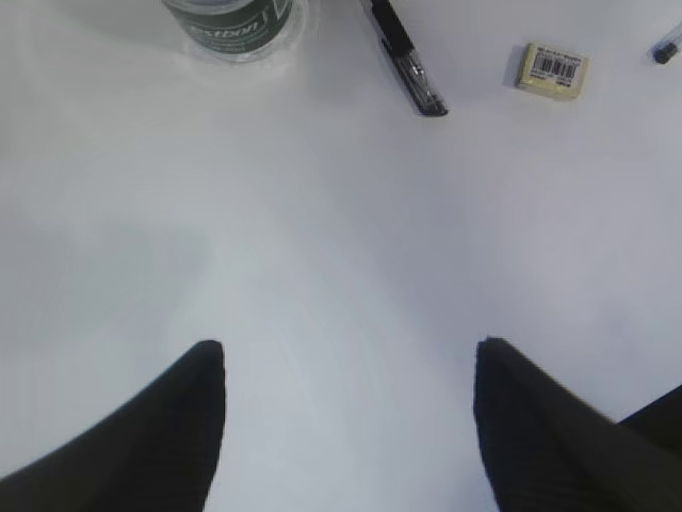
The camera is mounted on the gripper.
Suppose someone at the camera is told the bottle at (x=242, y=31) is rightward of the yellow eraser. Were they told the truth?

No.

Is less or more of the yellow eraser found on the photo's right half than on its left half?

More.

